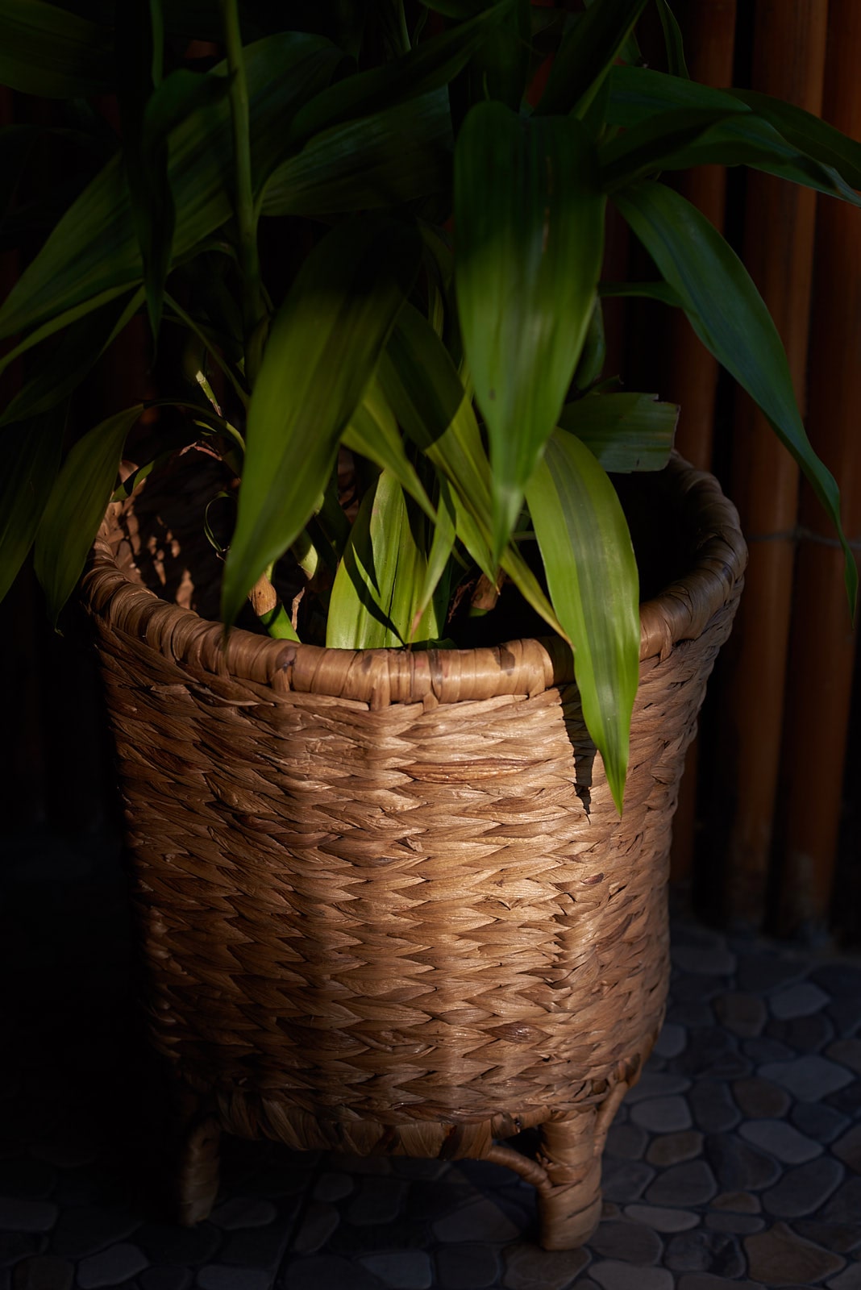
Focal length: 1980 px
Q1. how long the cane foot of basket located at (574, 1173) in real life
Report lengths in mm. Just the number.
A1. 105

Q2. how long the braided basket rim located at (422, 664) in real life
Report lengths in mm. Just the number.
A2. 312

Q3. I'm about to grab the woven basket planter located at (400, 867). How wide is it? Report lengths in mm. Just the number.
A3. 376

Q4. From this vantage point, how far off is the cane foot of basket located at (574, 1173)? Report lengths in mm. Just the number.
A4. 1140

